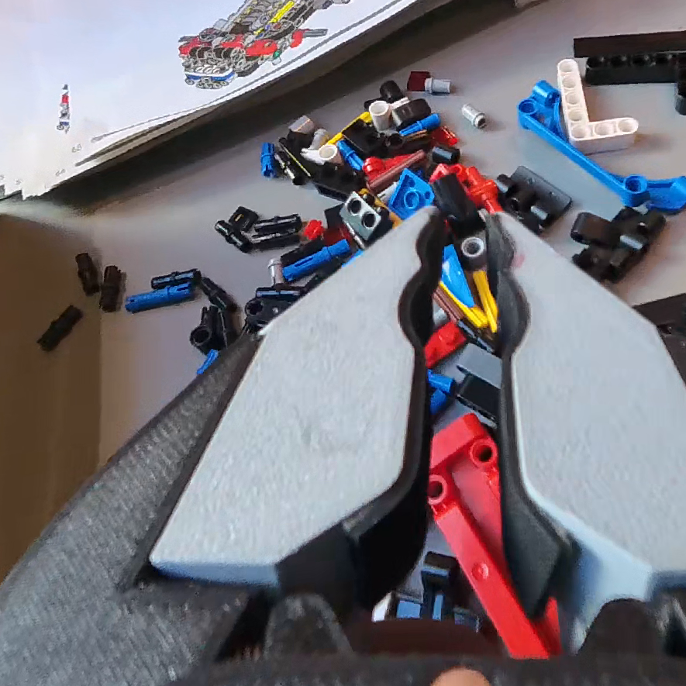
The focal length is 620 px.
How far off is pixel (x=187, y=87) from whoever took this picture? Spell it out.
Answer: twenty-five centimetres
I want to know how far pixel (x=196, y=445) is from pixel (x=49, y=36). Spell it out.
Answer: thirty centimetres
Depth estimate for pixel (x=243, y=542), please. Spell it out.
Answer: seven centimetres
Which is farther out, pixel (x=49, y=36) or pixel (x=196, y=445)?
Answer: pixel (x=49, y=36)
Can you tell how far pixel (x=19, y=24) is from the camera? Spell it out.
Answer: thirty-two centimetres
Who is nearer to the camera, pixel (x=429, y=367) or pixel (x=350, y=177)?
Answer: pixel (x=429, y=367)
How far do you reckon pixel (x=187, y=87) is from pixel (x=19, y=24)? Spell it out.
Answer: thirteen centimetres
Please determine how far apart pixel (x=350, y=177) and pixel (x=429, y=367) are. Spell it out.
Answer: eight centimetres
